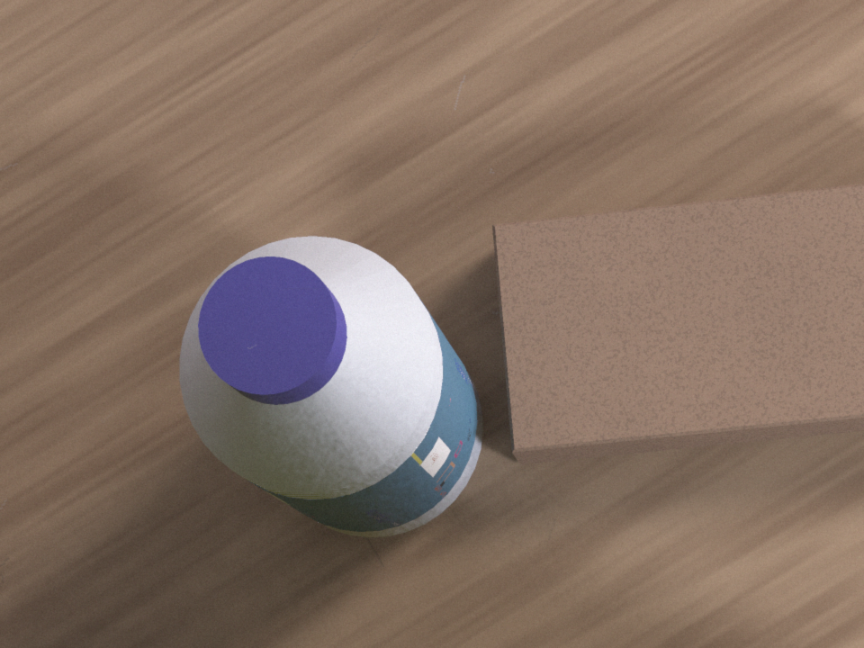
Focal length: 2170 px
Checking: how far is the spot at pixel [706, 565] from my camera right now? In cm, please. Tell me briefly. It's about 57.9 centimeters away.
Find the distance between the bottle at [331, 387] and the spot at pixel [215, 389]. In cm, please. Tell me briefly. It's about 2.9 centimeters.
Find the depth of the bottle at [331, 387]. In cm, please. Tell me briefly. Estimated at 47.5 centimeters.
i need the depth for the spot at pixel [238, 442]
In cm, please. Tell me briefly. Close to 49.1 centimeters.
